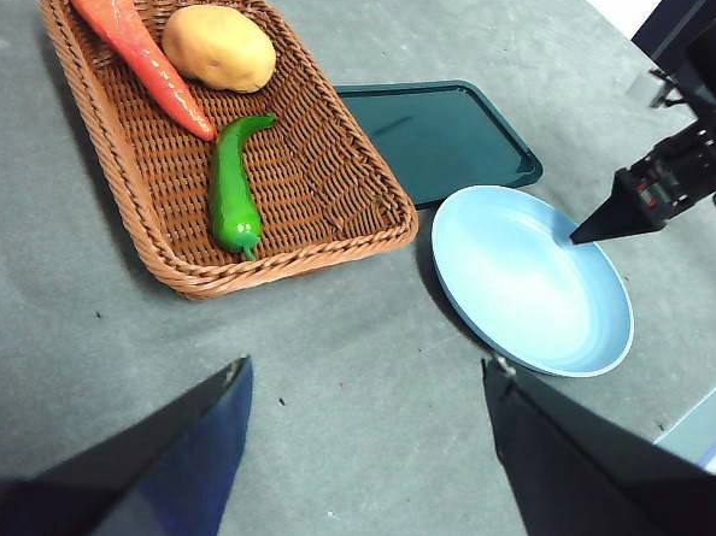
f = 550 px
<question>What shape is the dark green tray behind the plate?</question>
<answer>Rectangle with rounded corners</answer>
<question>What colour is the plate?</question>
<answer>Blue</answer>
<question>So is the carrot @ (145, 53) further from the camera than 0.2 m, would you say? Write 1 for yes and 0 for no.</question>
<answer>1</answer>
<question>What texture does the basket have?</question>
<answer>Woven wicker</answer>
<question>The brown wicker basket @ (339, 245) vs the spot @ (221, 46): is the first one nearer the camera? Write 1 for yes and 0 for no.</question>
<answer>1</answer>
